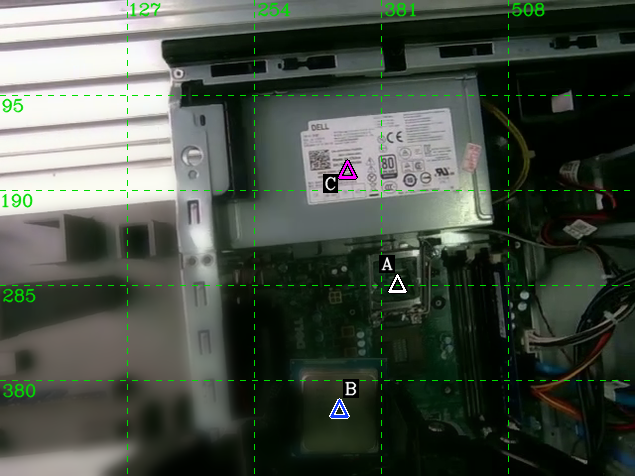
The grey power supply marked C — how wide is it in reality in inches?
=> 3.0 inches.
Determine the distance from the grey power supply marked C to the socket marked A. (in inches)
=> 6.6 inches.
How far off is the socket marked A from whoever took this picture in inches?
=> 13.4 inches.
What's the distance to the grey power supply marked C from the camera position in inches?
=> 7.8 inches.
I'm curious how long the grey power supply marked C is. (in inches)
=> 5.4 inches.
